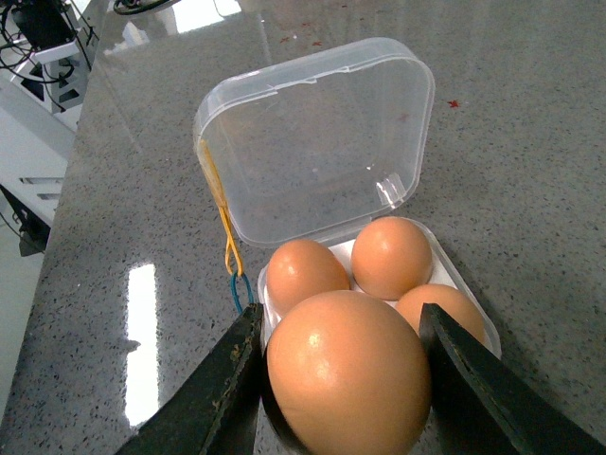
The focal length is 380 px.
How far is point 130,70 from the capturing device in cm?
52.5

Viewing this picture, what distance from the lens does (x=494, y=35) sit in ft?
1.389

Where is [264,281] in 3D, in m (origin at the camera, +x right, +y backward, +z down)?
(-0.021, -0.200, 0.026)

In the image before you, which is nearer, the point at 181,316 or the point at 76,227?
the point at 181,316

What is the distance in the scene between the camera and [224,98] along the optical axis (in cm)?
13.5

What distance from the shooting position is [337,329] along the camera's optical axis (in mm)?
82

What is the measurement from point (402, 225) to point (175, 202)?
0.670 feet

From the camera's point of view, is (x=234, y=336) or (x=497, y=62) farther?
(x=497, y=62)

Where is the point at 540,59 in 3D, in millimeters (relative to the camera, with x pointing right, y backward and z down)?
(236, -373, -173)

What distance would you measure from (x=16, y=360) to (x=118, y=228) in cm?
11.3

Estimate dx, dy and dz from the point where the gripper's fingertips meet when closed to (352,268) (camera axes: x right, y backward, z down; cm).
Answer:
(1.7, -9.4, -0.4)

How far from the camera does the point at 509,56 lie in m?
0.387

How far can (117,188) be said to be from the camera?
0.343m

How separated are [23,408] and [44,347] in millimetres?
38

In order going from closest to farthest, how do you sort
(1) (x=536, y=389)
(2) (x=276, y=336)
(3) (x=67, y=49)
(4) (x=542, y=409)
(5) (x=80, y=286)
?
1. (4) (x=542, y=409)
2. (2) (x=276, y=336)
3. (1) (x=536, y=389)
4. (5) (x=80, y=286)
5. (3) (x=67, y=49)

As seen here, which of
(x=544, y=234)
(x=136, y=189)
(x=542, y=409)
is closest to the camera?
(x=542, y=409)

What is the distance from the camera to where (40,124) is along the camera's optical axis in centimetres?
104.4

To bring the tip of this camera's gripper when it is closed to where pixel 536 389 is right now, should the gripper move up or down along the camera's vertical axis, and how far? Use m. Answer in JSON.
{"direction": "down", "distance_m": 0.053}

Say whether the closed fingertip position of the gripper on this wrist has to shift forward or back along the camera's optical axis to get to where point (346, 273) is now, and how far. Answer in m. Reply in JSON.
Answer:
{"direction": "forward", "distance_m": 0.094}

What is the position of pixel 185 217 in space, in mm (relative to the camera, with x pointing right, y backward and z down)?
(-95, -300, -12)

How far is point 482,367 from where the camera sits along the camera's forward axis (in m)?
0.073

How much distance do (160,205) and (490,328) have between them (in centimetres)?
26.1

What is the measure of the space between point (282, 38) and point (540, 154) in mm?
370

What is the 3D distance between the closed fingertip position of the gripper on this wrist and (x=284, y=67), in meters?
0.091

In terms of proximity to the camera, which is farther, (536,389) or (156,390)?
(156,390)

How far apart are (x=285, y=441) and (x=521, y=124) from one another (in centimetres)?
32.5

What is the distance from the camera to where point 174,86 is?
0.462 meters
